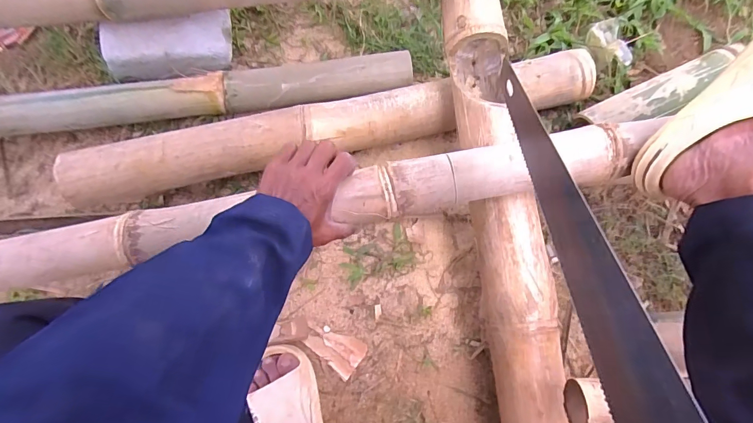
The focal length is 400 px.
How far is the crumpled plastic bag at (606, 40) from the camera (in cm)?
71.6
